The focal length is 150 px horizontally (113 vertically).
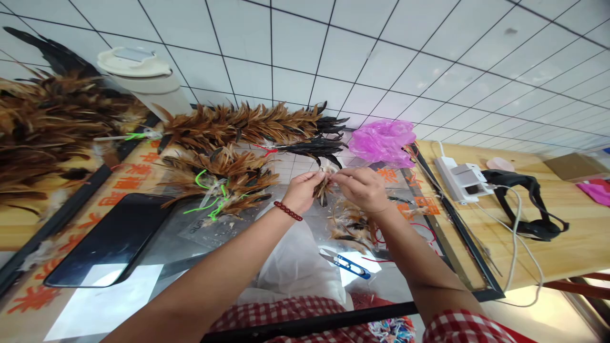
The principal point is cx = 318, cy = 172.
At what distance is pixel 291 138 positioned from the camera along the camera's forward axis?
0.418 meters

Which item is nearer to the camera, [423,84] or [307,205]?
[307,205]

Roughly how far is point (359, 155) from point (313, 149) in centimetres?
16.1

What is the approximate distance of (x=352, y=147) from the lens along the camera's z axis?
44.9cm

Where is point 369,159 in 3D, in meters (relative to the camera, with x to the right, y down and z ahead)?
(0.154, -0.052, 0.450)

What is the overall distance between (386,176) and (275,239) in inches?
14.03

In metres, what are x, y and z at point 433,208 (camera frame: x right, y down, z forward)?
(0.323, 0.130, 0.419)

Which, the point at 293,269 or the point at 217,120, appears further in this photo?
the point at 293,269

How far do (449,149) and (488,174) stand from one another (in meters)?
0.191

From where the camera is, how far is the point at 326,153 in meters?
0.398

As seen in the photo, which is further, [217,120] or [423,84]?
[423,84]

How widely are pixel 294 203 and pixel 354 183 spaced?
113 millimetres

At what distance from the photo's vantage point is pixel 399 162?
1.462 feet

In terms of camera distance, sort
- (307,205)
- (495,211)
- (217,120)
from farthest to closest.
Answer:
1. (495,211)
2. (217,120)
3. (307,205)

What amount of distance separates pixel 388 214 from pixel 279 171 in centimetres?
69.8

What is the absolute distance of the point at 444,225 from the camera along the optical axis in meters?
0.394

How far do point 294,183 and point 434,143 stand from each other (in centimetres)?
66.9

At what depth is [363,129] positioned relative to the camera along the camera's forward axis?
0.465m

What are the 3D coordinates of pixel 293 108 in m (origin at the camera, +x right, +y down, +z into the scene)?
(-0.068, -0.242, 0.426)

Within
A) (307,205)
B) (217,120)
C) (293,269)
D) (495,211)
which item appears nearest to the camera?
(307,205)

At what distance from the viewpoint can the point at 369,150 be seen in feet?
1.410

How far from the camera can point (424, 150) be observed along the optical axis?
60.9 centimetres

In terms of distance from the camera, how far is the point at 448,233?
0.383 meters
